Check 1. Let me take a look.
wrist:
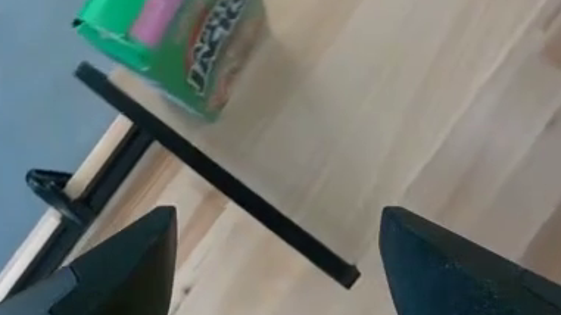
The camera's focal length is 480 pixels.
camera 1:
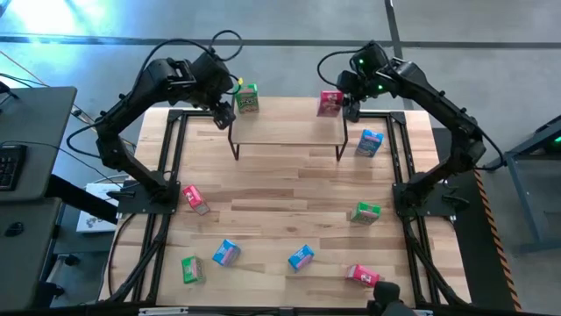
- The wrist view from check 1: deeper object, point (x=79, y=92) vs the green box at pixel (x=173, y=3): point (x=79, y=92)
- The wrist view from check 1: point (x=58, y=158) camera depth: 1386 millimeters
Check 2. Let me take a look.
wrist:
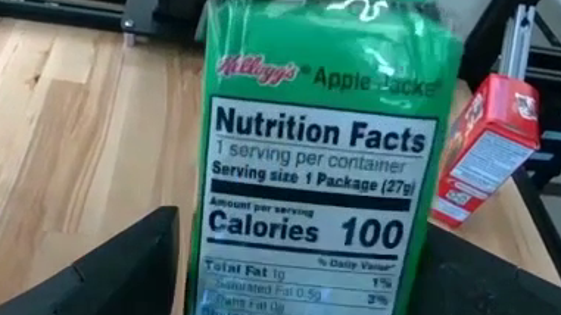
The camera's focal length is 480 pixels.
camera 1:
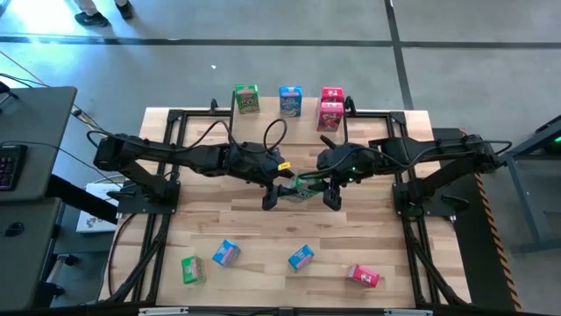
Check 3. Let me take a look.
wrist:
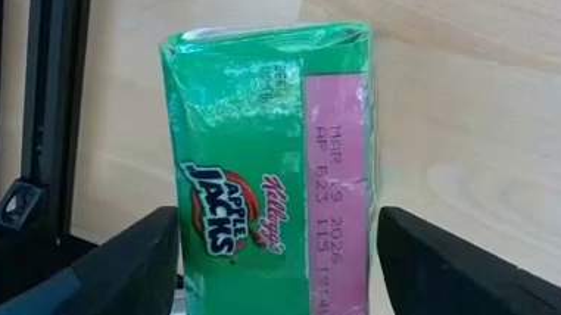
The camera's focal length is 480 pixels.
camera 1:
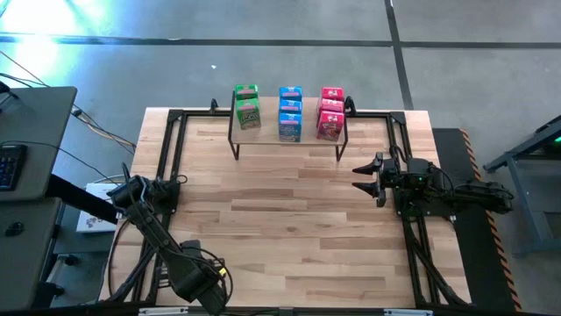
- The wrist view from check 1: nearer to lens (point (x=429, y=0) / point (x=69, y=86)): point (x=429, y=0)
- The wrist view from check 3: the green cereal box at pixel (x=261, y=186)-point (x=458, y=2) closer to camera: the green cereal box at pixel (x=261, y=186)
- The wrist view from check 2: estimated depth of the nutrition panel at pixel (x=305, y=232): 79 millimeters
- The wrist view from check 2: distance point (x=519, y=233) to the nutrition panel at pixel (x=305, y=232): 460 millimeters
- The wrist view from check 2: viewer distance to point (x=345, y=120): 73 millimeters
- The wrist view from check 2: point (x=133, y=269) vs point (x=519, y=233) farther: point (x=519, y=233)
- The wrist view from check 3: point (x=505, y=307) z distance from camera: 66 millimeters
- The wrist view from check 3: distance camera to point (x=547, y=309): 65 millimeters
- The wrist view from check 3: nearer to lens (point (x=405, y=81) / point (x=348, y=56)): point (x=348, y=56)
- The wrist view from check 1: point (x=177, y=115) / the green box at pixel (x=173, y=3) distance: 118 millimeters
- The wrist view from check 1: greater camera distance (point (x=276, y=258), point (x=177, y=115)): point (x=276, y=258)
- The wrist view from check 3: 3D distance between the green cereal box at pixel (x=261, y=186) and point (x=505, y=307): 50 millimeters
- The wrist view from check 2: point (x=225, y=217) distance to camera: 77 millimeters
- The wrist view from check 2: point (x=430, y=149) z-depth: 76 millimeters
